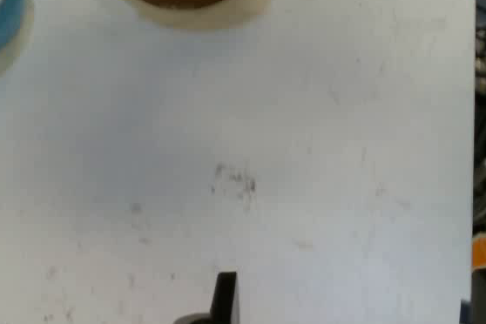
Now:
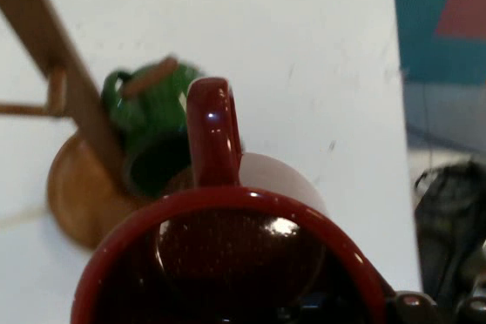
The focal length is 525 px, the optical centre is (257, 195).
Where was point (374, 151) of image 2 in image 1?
out of view
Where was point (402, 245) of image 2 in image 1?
[455, 17]
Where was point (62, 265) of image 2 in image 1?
[108, 11]
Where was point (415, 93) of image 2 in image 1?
out of view
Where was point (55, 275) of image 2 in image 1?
[101, 20]
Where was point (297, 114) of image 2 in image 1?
out of view
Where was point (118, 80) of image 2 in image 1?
out of view
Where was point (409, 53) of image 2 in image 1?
out of view
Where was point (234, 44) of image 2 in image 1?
out of view
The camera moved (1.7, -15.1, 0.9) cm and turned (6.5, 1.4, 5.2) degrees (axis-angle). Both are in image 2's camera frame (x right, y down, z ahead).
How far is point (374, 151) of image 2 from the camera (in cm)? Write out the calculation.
In image 1: out of view, so can't triangulate
Estimated depth ≈ 48.2 cm
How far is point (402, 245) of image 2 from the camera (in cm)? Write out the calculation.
In image 1: (455, 17)
Lens distortion: small
With the camera's turn undone = (455, 17) rotated by (-6.5, -1.4, -5.2) degrees = (421, 67)
Parallax in y = 67 - 245 = -178 px
Pixels from centre = 67 - 195 = -128 px
Depth = (focal length · move down - pixels from centre · move ahead) / parallax = (525 · (-15.1) - (-128) · 0.9) / (-178) = (-7927.5 - (-115.2)) / (-178) = -7812.3 / (-178) = 43.9 cm
